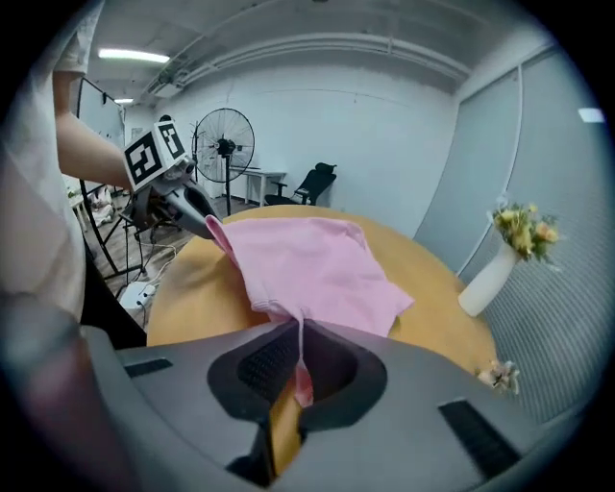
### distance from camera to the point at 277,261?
~25.8 cm

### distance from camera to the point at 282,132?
~193.9 cm

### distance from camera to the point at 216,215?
~23.0 cm

